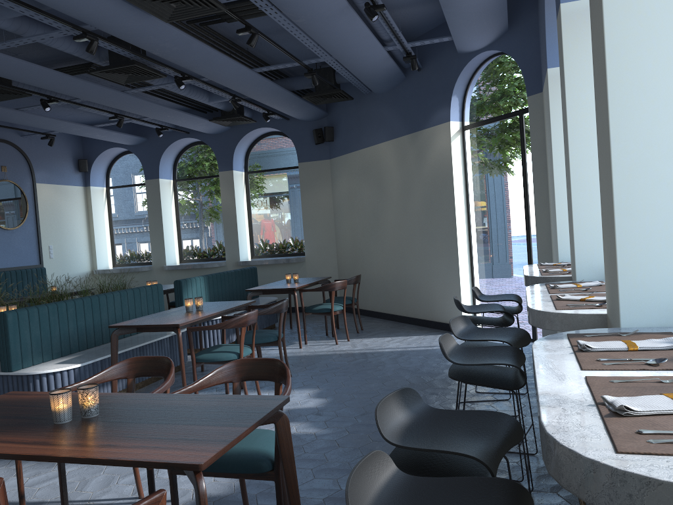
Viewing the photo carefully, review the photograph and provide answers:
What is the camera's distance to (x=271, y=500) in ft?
10.2

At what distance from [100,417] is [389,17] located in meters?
4.82

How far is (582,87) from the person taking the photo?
351 centimetres

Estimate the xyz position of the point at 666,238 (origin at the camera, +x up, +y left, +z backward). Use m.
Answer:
(0.05, -1.12, -1.98)

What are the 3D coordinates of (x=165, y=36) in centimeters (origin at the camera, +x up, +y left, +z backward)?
(209, 165, -563)

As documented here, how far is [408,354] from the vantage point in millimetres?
6449

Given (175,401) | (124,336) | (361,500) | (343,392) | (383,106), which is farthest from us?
(383,106)

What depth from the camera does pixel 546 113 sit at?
5.54 meters

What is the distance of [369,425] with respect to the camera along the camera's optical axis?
4.20 metres

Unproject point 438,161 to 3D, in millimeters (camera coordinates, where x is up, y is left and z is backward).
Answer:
(1182, -1319, -7569)

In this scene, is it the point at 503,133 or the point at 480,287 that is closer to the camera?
the point at 503,133

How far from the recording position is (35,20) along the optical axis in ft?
19.2

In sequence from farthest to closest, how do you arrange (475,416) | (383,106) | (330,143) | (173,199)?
(173,199) → (330,143) → (383,106) → (475,416)

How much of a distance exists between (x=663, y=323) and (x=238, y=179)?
9.62 meters

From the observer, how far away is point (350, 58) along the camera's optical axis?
22.1ft

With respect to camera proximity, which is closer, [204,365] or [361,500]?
[361,500]

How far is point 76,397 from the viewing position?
8.52ft

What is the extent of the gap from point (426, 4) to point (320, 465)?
17.2ft

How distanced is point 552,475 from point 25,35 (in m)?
6.42

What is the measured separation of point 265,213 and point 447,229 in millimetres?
4648

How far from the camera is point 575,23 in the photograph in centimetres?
350

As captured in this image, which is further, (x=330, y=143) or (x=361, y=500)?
(x=330, y=143)

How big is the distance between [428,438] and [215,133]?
31.9ft
